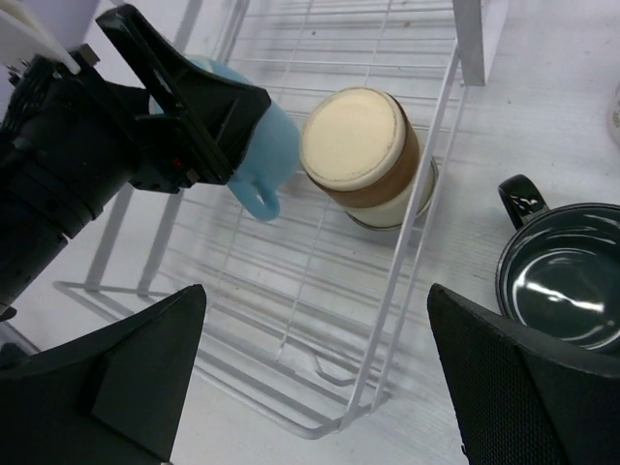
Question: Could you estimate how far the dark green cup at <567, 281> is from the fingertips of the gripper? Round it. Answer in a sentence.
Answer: Measured from the fingertips, the dark green cup at <567, 281> is 21 cm away.

